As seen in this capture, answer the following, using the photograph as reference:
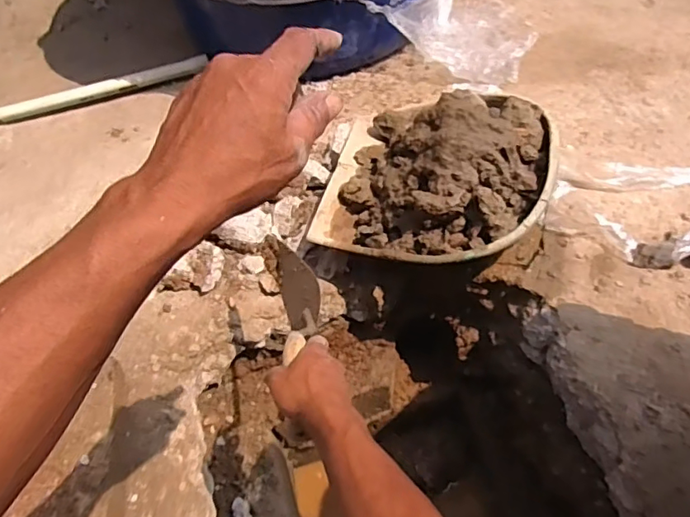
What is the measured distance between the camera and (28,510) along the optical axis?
625 millimetres

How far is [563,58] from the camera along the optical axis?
1.235 m

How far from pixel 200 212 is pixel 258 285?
0.663 meters

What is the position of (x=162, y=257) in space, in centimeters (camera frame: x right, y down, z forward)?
(-8.3, 0.0, 25.0)

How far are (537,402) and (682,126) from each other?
25.28 inches

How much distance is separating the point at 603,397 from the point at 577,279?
0.200 m

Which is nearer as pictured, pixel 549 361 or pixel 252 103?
pixel 252 103

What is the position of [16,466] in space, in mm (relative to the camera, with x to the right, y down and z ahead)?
(-130, 82, 219)

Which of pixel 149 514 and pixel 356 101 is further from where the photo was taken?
pixel 356 101

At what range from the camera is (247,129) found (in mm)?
268

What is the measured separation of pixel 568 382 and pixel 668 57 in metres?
0.874

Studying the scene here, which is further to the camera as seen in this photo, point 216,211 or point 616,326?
point 616,326

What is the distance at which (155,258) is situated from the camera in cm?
24.7

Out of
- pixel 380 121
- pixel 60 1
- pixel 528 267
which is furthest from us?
pixel 60 1

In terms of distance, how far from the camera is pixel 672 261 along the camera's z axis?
32.62 inches

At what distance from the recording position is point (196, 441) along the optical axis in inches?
32.16

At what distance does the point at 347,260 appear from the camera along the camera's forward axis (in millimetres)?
904

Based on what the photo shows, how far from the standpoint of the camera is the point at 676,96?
1.104m

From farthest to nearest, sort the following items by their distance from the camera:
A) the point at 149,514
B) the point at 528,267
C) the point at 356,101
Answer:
1. the point at 356,101
2. the point at 528,267
3. the point at 149,514

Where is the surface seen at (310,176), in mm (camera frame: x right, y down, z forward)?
(-64, -157, 1032)

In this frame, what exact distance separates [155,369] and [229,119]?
26.02 inches

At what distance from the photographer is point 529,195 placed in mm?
789

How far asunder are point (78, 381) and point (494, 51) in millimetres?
1261
